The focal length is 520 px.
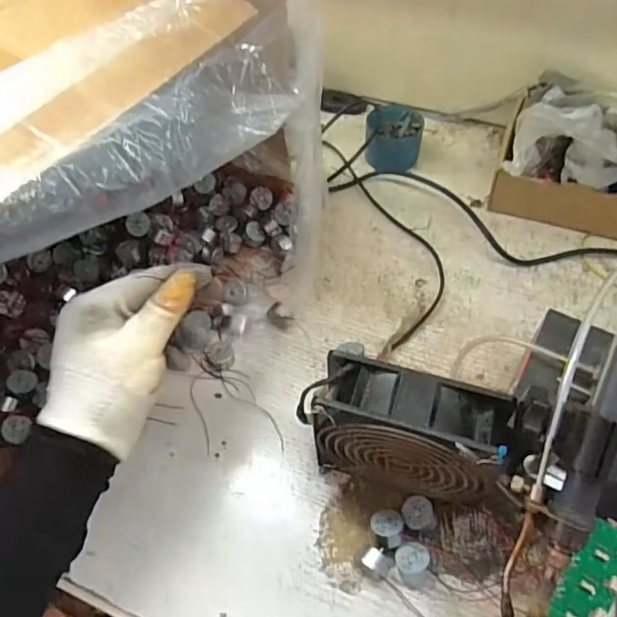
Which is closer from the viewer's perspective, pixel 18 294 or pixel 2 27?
pixel 2 27

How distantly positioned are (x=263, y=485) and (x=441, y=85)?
50.3cm

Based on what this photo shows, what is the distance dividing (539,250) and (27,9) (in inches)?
18.94

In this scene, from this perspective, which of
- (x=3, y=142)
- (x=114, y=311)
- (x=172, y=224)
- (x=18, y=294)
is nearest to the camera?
(x=3, y=142)

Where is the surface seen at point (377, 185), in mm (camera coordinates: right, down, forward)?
(80, -142, 604)

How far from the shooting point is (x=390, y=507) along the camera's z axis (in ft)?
1.293

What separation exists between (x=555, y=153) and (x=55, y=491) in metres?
0.558

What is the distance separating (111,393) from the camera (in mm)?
302

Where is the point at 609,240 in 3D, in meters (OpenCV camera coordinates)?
(0.302, -0.068, 0.527)

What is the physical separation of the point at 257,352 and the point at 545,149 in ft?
1.224

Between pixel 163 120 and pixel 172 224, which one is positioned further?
pixel 172 224

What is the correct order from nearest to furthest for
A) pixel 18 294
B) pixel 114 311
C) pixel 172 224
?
pixel 114 311, pixel 18 294, pixel 172 224

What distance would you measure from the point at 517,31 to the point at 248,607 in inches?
23.68

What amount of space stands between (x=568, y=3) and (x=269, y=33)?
33.9cm

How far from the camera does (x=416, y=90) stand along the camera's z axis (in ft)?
2.114

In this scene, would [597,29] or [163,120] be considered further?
[597,29]

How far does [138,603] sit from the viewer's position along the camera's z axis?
364 mm

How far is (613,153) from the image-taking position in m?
0.470

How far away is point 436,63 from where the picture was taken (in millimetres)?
619

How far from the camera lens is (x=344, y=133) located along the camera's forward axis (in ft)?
2.126

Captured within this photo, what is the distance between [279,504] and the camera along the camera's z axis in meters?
0.401

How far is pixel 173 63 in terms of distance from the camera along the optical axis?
1.109 ft

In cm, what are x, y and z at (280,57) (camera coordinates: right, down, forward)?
(-2.4, -21.8, 45.4)
